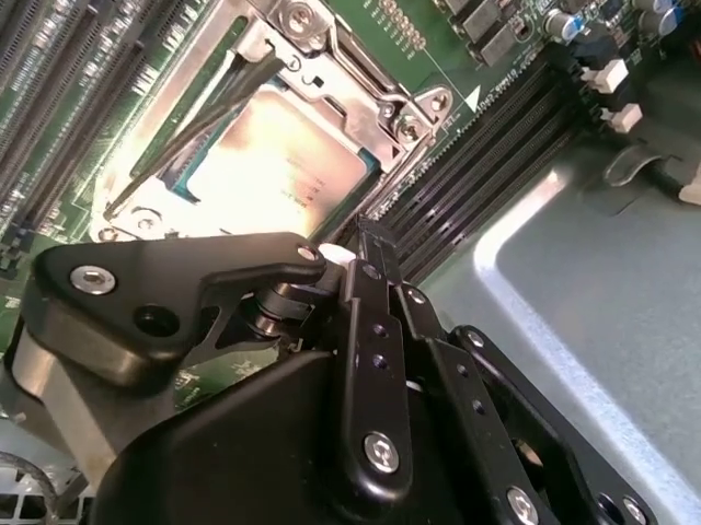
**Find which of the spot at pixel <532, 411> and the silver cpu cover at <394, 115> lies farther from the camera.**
the silver cpu cover at <394, 115>

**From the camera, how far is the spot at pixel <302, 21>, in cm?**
approximately 10.4 cm

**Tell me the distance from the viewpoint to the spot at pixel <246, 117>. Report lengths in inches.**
approximately 4.4 in

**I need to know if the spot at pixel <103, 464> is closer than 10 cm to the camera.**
yes

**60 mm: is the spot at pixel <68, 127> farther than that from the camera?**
yes

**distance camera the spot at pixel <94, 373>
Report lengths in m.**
approximately 0.064 m

